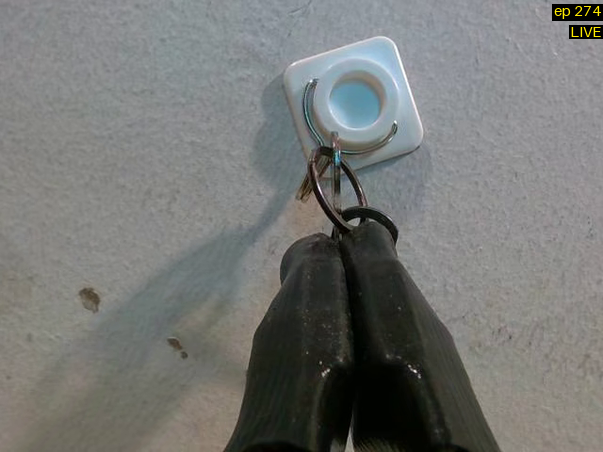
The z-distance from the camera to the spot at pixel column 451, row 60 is 14.3 cm.
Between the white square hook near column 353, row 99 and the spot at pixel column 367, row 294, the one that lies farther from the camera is the white square hook near column 353, row 99.
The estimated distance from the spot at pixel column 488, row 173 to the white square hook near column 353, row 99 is 5.9 cm.
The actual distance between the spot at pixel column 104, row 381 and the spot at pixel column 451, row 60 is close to 18.6 cm.
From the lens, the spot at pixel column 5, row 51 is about 14.0 cm away.
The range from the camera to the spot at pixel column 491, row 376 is 14.5 cm.
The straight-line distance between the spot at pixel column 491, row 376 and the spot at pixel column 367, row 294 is 11.1 cm.
